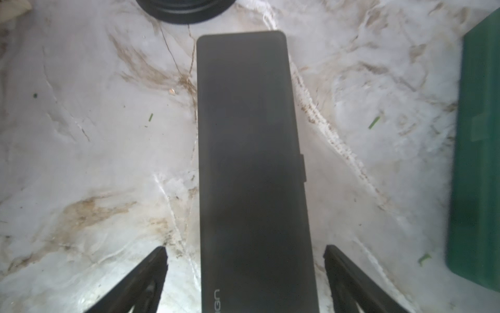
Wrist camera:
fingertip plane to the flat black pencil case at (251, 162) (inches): 1.5
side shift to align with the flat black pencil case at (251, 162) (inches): 0.1 right
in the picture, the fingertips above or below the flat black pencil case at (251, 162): below
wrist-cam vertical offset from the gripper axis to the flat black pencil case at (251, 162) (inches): 1.3 up
